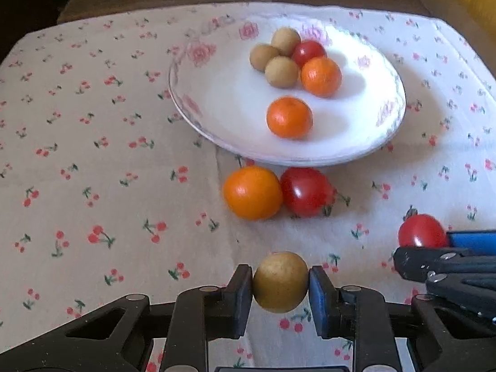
1. Which vertical line of a 3x3 composition grid lies closer to the white flowered plate near (378, 130): left or right?
right
2. To approach the white flowered plate near (378, 130), should a gripper at the image's centre head right or left in the picture?
right
